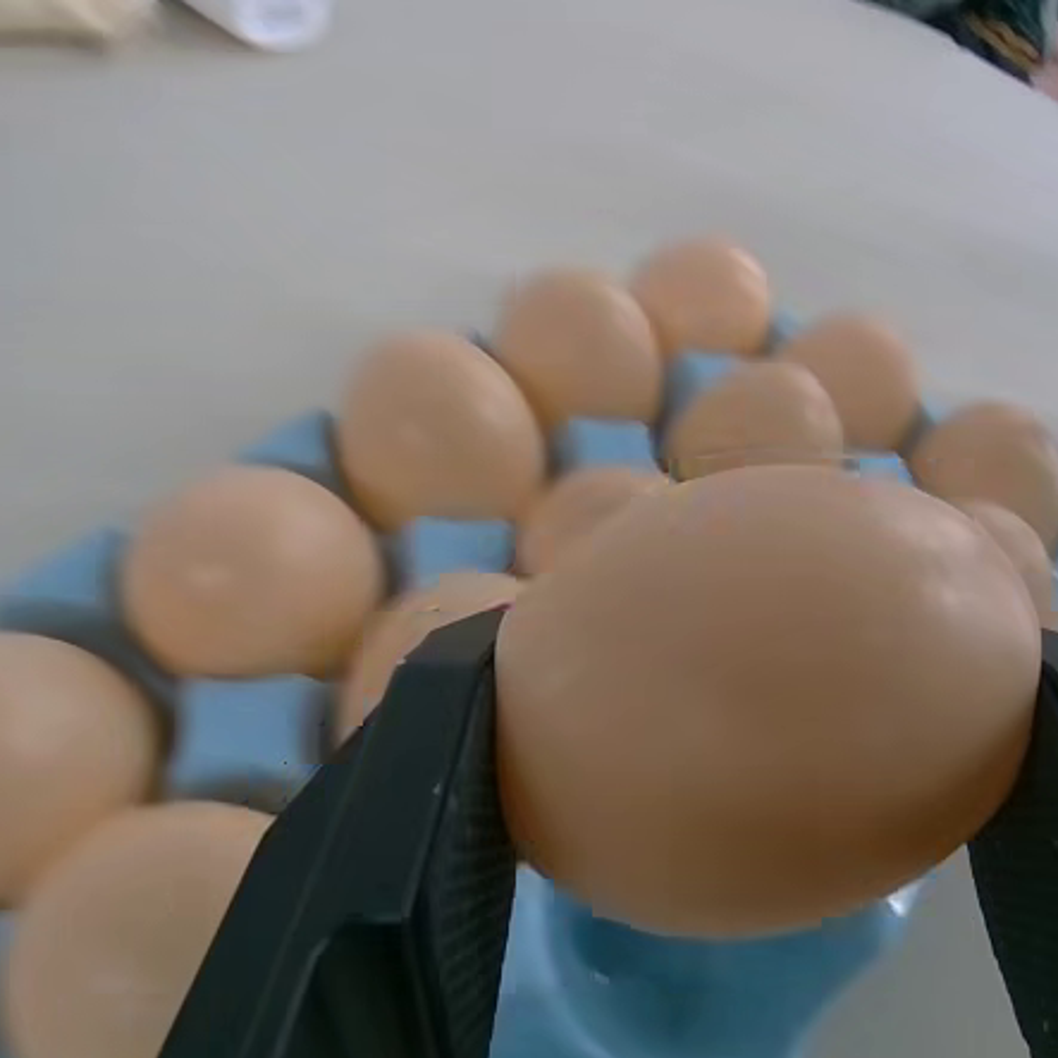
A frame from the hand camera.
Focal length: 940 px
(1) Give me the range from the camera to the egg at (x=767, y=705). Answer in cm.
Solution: 7.1 centimeters
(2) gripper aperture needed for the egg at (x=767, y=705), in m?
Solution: 0.044 meters
